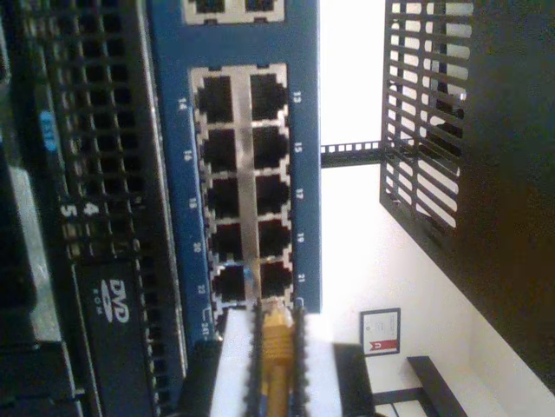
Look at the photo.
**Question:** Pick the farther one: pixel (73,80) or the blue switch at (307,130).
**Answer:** Of pixel (73,80) and the blue switch at (307,130), the one with the larger depth is the blue switch at (307,130).

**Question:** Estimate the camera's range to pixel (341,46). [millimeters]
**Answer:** Looking through the camera, pixel (341,46) is about 1236 mm away.

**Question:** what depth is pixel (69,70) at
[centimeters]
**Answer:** The distance between the lens and pixel (69,70) is 12.6 cm.

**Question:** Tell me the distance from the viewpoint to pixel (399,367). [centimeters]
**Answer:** Measured from the camera, pixel (399,367) is 401.0 cm away.

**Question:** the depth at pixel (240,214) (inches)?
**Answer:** The z-distance from the camera to pixel (240,214) is 6.2 in.

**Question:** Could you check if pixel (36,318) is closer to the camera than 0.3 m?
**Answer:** Yes.

